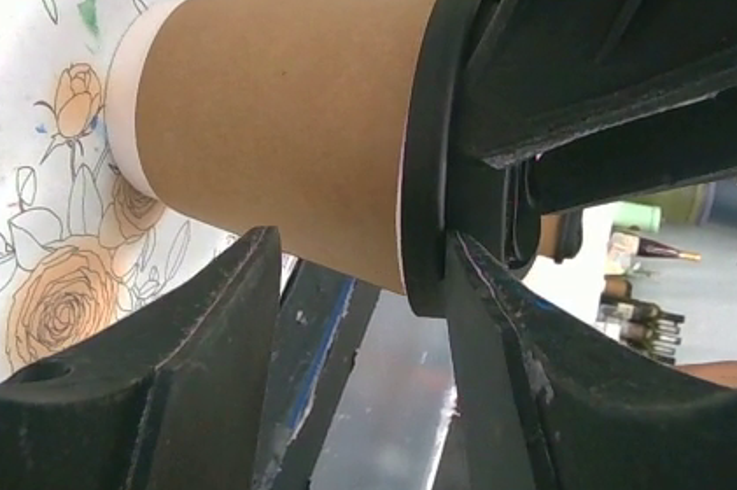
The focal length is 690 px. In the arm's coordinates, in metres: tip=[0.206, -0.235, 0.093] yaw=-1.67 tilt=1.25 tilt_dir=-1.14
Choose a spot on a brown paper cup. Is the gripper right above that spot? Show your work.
Brown paper cup: at (258, 111)
Spot straight below the gripper: (359, 245)
Gap right in the image ≈ 0.011 m, after correcting for the viewing angle (in raw pixels, the point is left of the landing spot)
Gap up in the image ≈ 0.024 m
Image right, in the arm's axes = (cos(yaw), sin(yaw)) = (cos(-1.67), sin(-1.67)) = (-0.099, -0.995)
Image up, in the arm's axes = (-sin(yaw), cos(yaw)) = (0.995, -0.099)
Move = gap right × image right + gap up × image up = 0.011 × (-0.099, -0.995) + 0.024 × (0.995, -0.099) = (0.023, -0.013) m
Target = tip + move = (0.206, -0.235) + (0.023, -0.013) = (0.229, -0.248) m
Distance to move = √(0.023² + (-0.013)²) = 0.026 m
Lined up (within 0.02 m)? 0.026 ≥ 0.02, so no
